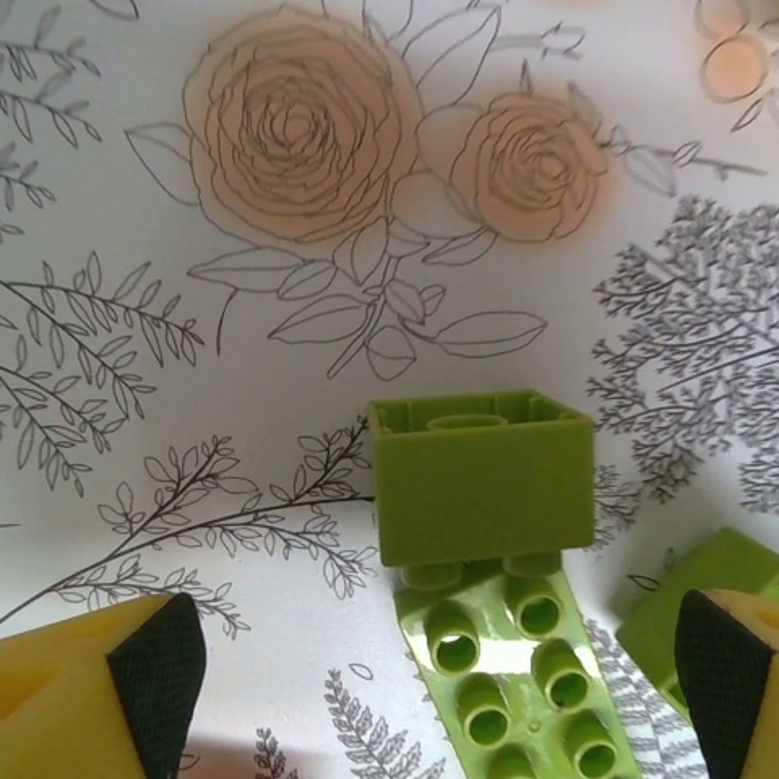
The studded lime brick near [520, 697] is, relative to the gripper in this image, on the right.
the on-screen vertical direction for getting the studded lime brick near [520, 697] to the lime block near [476, 479] is up
